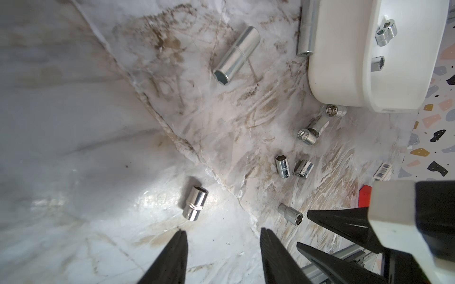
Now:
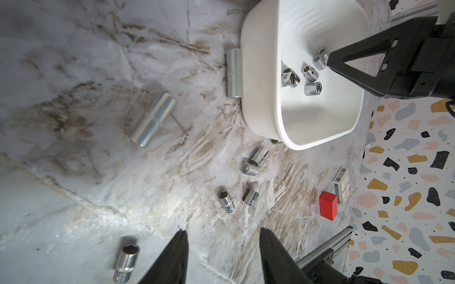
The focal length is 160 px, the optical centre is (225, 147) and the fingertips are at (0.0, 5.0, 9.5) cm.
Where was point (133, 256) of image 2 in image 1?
[204, 195]
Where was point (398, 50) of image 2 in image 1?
out of view
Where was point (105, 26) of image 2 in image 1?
out of view
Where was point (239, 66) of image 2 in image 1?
[316, 19]
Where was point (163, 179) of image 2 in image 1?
[232, 126]
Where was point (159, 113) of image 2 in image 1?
[247, 48]
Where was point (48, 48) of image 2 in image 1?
out of view
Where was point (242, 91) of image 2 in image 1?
[314, 47]
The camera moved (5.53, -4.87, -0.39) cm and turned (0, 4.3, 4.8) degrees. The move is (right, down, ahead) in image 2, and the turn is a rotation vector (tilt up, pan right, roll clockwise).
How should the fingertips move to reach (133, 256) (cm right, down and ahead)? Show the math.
Same point in image 1: (204, 195)
Lens distortion: small
Without the rotation = (204, 195) rotated by (0, -4.3, -4.8) degrees = (196, 198)
Parallax in x = 196 − 133 = 63 px
Pixels from centre = 196 − 225 = -29 px
Depth = (focal length × move right − pixels from centre × move ahead) / parallax = (160 × 5.53 − (-29) × (-0.39)) / 63 = (884.8 − 11.31) / 63 = 873.49 / 63 = 13.9 cm
Right of the camera ≈ -7.9 cm
Down from the camera ≈ 8.9 cm
From the fingertips = (right, down, depth) − fingertips = (-7.9, 8.9, 13.9) − (0.0, 5.0, 9.5) = (-7.9, 3.9, 4.4) cm
If I closed now, would that point be between the fingertips? no
